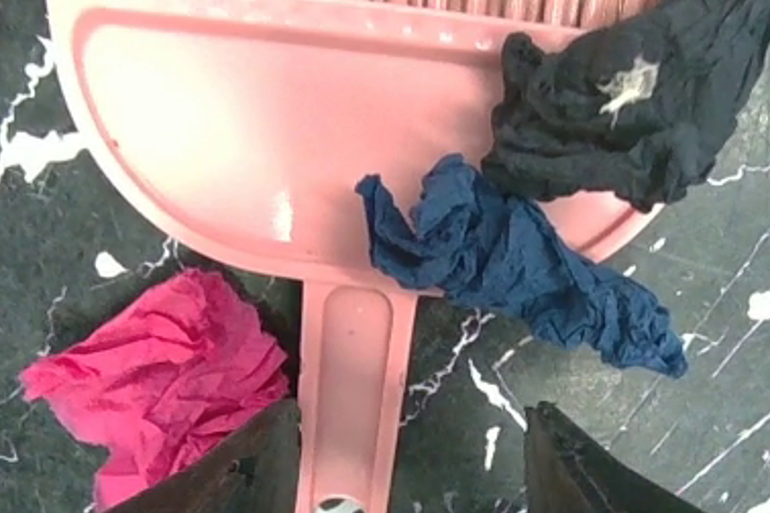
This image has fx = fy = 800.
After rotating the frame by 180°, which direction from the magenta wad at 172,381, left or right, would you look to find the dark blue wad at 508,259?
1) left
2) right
1)
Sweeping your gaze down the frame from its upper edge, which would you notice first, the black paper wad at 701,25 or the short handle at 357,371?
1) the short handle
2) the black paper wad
2)
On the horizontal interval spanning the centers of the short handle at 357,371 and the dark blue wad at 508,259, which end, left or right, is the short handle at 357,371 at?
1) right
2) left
2)
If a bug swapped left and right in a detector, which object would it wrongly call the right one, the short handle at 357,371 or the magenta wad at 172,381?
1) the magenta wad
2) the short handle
1)
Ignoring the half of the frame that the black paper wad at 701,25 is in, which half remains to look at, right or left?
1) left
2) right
1)
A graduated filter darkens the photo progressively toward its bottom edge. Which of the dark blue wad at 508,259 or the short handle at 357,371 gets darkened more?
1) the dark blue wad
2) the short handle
2)
